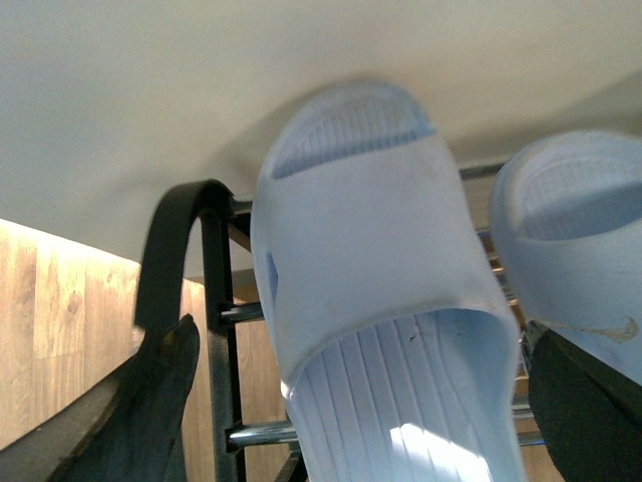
Q1. So how far away from us is the spot at pixel (271, 273) in this picture? Round it.
A1. 17 centimetres

Q2. When you look at this picture and think about how far things are from the camera, which would you say is nearer, the spot at pixel (182, 261) or the spot at pixel (36, 259)?
A2. the spot at pixel (182, 261)

Q3. Is the spot at pixel (454, 338) or the spot at pixel (239, 314) the nearer one?
A3. the spot at pixel (454, 338)

Q4. How far into the scene is the spot at pixel (254, 433), counting from the camera? Round it.
A4. 18 centimetres

Q5. Let me know the depth of the spot at pixel (452, 67). Round it.
A5. 18 centimetres

Q6. How distant is the spot at pixel (271, 273) from the spot at pixel (182, 261)? Round it.
A6. 4 centimetres

Q7. The spot at pixel (239, 314) to the spot at pixel (452, 67), how far? Round it.
A7. 15 centimetres

